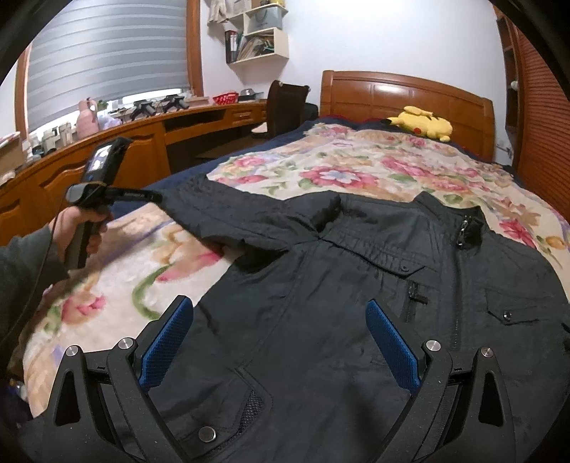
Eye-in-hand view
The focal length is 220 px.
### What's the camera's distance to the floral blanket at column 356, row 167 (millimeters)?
638 millimeters

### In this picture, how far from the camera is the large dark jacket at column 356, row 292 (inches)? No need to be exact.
9 inches

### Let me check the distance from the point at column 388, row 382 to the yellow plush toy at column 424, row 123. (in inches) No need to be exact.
60 inches

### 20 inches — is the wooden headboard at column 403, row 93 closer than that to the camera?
nope

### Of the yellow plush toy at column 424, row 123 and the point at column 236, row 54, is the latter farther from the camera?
yep

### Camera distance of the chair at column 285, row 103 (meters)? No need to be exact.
1.13 meters

